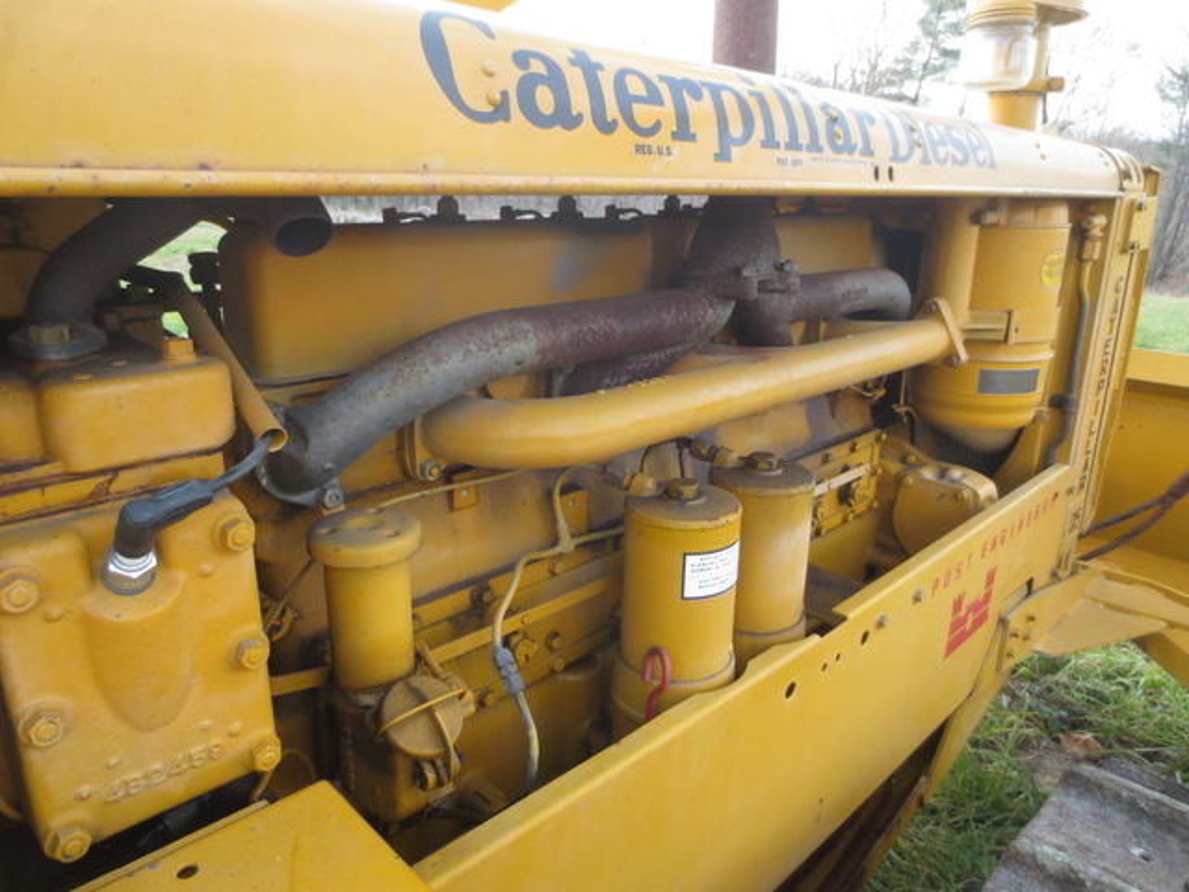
Query: i need the depth for the cylindrical fuel filter @ (677,599)
Answer in m.
Result: 1.59
Query: What's the distance to the curved metal pipe @ (671,402) from the camera position, in m?
Result: 1.57
Query: What's the camera's distance to the electrical wire @ (506,603), in m?
Result: 1.51
Query: the depth at the rusty exhaust manifold, in m?
Result: 1.54
Query: Which is closer: the point at (643,677), the point at (151,394)?
Result: point at (151,394)
Query: closer to camera: the point at (515,493) or the point at (138,69)?
Result: point at (138,69)
Query: how far away is the cylindrical fuel filter @ (677,599) from the curved metal pipe @ (671,402)
Answer in m.
Result: 0.26
Query: If you measured straight from the electrical wire @ (506,603) to the rusty exhaust manifold @ (574,342) with a ruler, what would you get, in m?
Result: 0.34
